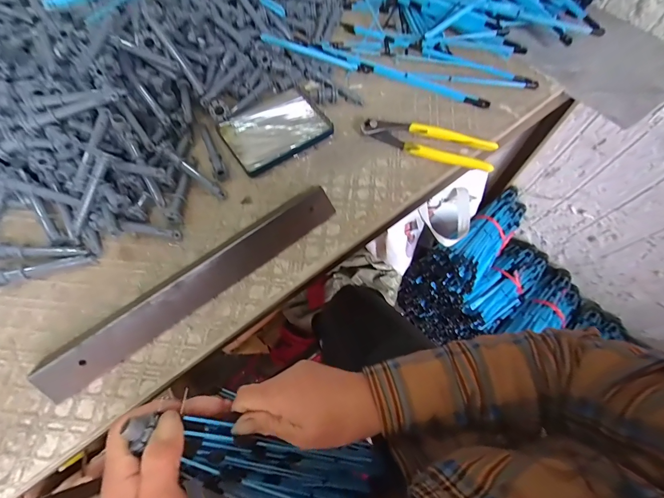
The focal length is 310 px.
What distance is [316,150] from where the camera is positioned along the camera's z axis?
403mm

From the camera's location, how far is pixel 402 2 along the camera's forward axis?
1.624 ft

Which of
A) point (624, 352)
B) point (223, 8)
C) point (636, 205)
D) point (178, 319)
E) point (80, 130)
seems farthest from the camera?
point (636, 205)

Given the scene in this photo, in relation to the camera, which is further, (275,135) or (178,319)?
(275,135)

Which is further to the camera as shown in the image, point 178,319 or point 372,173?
point 372,173

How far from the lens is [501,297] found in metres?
0.778

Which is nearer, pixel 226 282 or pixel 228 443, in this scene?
pixel 228 443

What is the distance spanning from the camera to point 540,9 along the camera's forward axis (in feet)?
1.502

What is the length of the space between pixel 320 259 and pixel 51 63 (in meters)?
0.396

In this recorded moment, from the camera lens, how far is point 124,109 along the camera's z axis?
0.367 metres

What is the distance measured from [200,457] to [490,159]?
811 millimetres

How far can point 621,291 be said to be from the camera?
0.712m

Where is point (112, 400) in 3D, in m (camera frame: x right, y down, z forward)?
(-0.198, 0.137, 0.283)

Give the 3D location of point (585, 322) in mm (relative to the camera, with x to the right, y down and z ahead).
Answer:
(610, 177, 757)

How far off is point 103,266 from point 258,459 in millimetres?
253

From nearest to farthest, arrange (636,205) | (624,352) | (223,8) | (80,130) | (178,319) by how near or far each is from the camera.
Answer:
(624,352) < (178,319) < (80,130) < (223,8) < (636,205)

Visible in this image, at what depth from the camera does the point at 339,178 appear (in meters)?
0.384

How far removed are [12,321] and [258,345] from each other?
738 millimetres

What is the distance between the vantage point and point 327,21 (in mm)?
496

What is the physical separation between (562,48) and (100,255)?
0.662 m

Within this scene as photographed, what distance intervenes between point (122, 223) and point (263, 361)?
75.5 cm

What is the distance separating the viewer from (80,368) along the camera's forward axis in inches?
11.15

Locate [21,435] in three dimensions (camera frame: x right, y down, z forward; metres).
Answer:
(-0.271, 0.163, 0.274)
